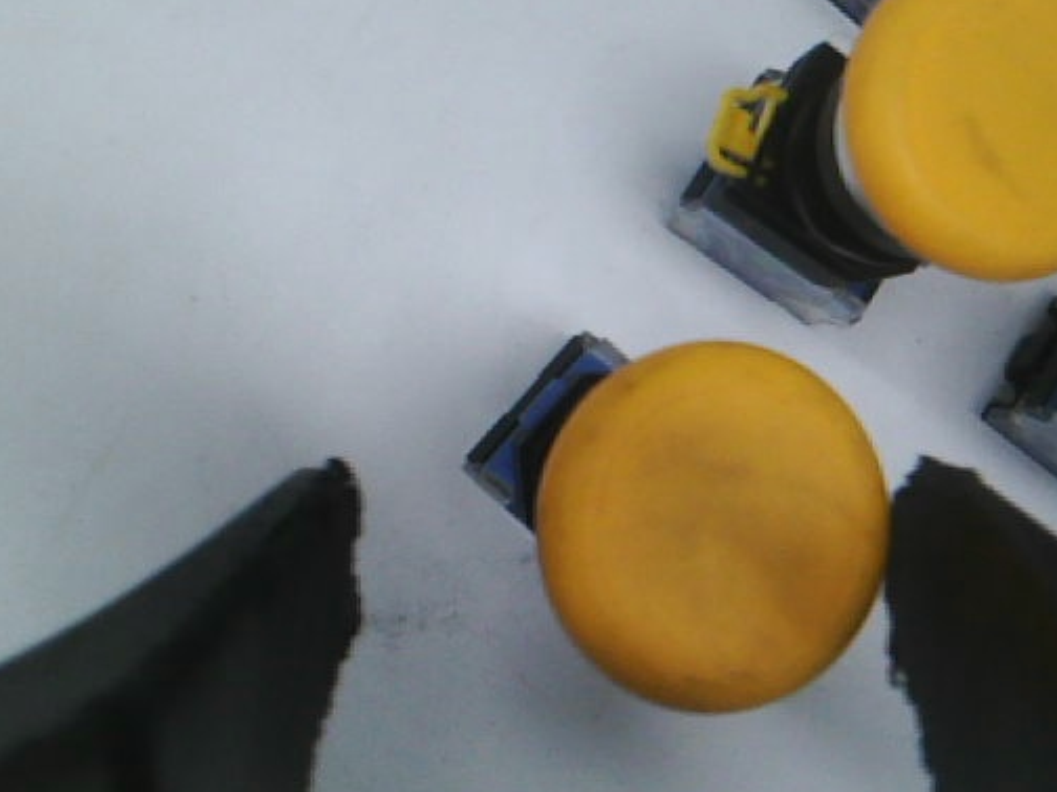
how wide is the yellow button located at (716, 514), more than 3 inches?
No.

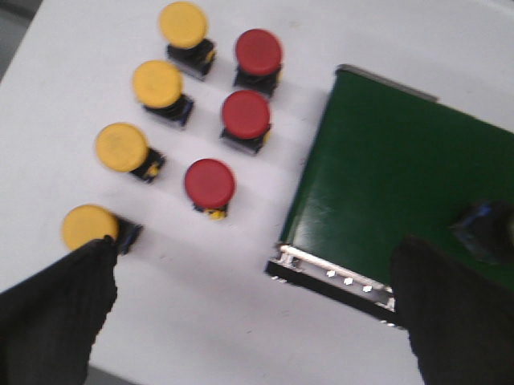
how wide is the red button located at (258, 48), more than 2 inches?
No.

